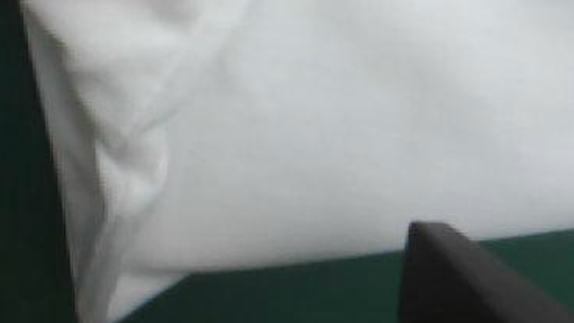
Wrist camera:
From the hand's current position, the white cloth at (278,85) is to the right.
In the gripper's forward direction, the gap from the tips to the white cloth measures 1.0 inches.
In gripper coordinates, the vertical delta from the gripper's pointing axis to the white cloth is 0.9 inches up.
